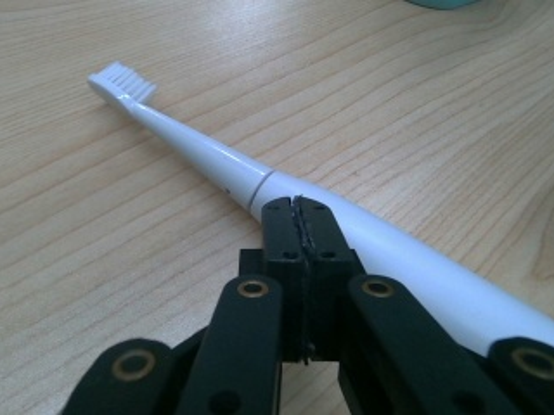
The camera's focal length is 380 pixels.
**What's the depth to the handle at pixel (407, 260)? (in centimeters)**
The handle at pixel (407, 260) sits about 9 cm away.

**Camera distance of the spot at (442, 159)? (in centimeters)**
The camera is 15 cm from the spot at (442, 159).

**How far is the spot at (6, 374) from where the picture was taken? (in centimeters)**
Depth: 10 cm.

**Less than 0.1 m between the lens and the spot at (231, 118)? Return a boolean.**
False

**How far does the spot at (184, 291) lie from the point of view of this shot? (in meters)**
Its depth is about 0.12 m.

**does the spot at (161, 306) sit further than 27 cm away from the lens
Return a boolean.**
False

